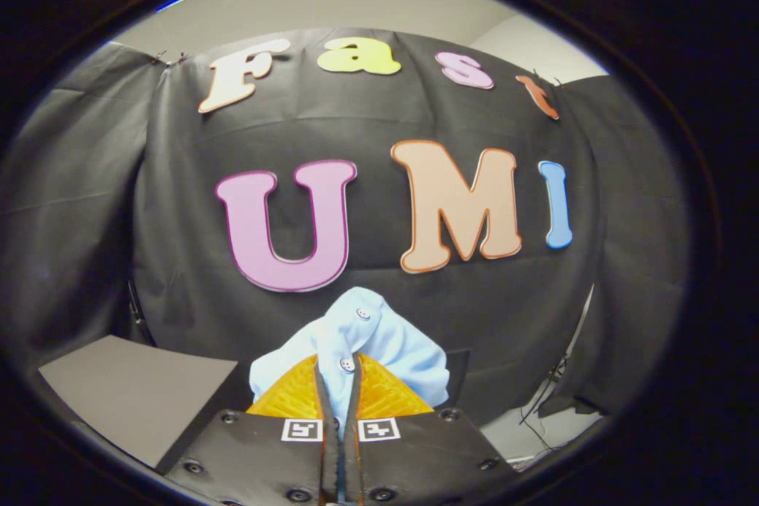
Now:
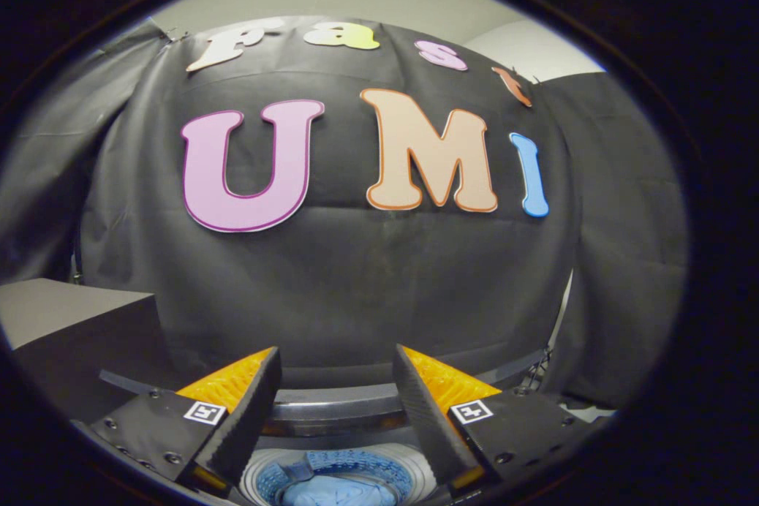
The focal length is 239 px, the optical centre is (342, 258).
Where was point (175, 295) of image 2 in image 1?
[239, 340]
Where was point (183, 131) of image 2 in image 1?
[218, 192]
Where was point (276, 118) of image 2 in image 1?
[310, 183]
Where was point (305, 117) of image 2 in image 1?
[339, 182]
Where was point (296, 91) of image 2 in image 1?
[325, 146]
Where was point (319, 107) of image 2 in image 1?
[352, 169]
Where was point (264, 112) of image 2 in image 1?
[297, 176]
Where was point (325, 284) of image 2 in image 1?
hidden
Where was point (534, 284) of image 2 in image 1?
[549, 312]
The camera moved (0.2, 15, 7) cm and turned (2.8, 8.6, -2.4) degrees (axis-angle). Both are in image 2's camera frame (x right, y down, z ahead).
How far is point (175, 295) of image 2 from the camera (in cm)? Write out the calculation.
In image 1: (239, 340)
Lens distortion: too large to triangulate
Depth ≈ 39.0 cm
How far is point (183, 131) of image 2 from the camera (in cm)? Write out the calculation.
In image 1: (218, 192)
Lens distortion: too large to triangulate
Depth ≈ 35.0 cm
